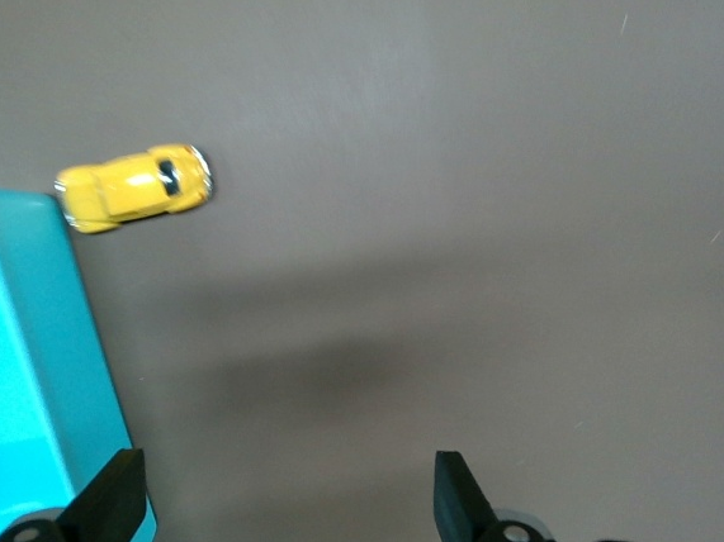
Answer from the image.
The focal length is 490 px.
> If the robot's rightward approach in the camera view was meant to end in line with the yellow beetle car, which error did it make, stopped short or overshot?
overshot
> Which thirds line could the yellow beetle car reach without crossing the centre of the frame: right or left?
left
